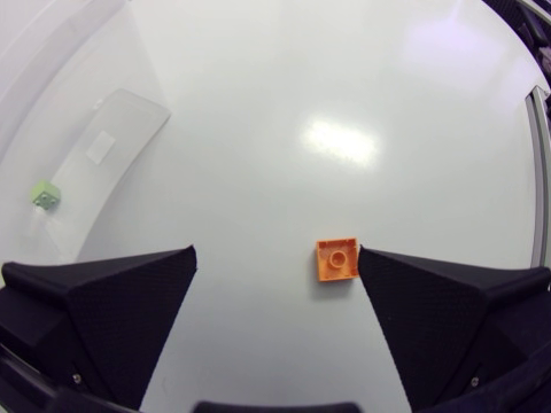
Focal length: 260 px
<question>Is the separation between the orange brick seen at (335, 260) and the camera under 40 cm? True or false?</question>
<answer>true</answer>
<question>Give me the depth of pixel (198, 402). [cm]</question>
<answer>Estimated at 18.2 cm.</answer>
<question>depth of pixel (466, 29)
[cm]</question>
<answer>29.9 cm from the camera.</answer>
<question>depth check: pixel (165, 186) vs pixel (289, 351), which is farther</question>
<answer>Pixel (165, 186) is more distant.</answer>
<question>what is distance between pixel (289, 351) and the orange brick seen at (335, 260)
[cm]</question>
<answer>Somewhere around 8.6 cm.</answer>
